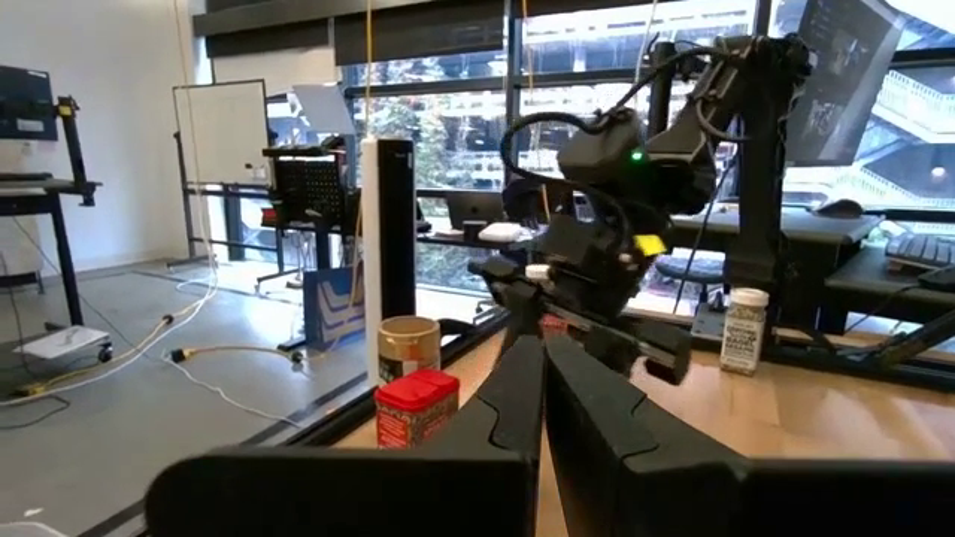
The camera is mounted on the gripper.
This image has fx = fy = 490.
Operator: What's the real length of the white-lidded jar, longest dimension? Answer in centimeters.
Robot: Roughly 11.1cm.
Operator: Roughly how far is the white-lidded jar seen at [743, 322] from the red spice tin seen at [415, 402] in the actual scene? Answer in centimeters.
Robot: Roughly 46.3cm.
